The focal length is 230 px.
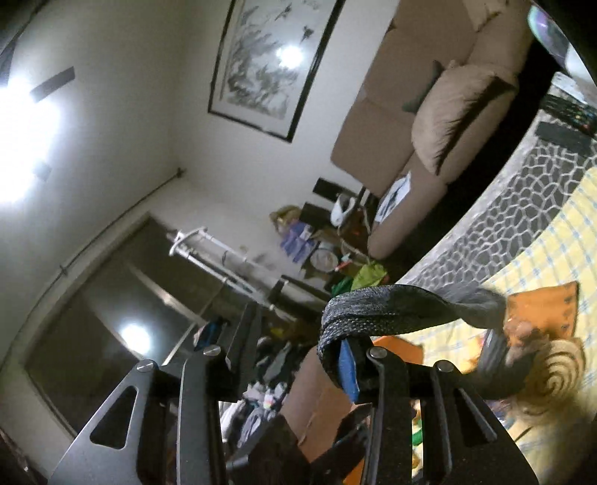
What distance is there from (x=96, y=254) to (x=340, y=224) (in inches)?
88.71

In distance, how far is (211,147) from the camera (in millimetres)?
2195

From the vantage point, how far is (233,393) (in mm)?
64

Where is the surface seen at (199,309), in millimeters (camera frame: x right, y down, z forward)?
(-811, 535, 1839)

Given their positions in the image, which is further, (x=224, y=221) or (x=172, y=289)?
(x=224, y=221)

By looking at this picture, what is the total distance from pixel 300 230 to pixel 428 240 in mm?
1196

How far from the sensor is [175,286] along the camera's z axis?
74.49 inches

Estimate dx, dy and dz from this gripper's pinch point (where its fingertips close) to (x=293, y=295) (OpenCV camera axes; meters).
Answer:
(0.003, 0.368, 1.781)

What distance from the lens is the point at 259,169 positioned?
7.062 feet

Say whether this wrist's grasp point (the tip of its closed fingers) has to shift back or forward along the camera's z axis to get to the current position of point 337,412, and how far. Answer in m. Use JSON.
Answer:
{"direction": "forward", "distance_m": 0.328}

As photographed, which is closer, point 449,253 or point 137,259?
point 449,253

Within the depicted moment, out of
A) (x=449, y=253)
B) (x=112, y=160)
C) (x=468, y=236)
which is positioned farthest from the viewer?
(x=112, y=160)

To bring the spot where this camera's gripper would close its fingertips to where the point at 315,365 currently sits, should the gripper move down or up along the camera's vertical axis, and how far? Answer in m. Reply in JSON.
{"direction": "down", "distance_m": 0.533}

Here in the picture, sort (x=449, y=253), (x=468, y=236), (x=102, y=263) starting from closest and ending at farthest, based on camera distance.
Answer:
(x=468, y=236) < (x=449, y=253) < (x=102, y=263)

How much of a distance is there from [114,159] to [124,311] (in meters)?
1.410

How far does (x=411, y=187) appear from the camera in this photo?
0.962 metres

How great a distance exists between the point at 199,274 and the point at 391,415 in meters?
2.189

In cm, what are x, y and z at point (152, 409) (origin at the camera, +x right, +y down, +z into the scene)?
(-4.3, 5.0, 4.7)

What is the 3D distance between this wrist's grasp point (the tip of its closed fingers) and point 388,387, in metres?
0.079

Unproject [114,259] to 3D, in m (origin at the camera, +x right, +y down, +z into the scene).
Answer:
(-1.815, 0.116, 1.823)

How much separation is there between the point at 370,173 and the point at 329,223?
621 millimetres

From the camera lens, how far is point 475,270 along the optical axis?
334 millimetres

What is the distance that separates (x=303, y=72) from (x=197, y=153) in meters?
1.512

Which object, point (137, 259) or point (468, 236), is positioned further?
point (137, 259)

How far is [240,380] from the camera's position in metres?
0.069

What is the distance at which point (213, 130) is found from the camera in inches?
80.77

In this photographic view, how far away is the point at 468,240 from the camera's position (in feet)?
1.295
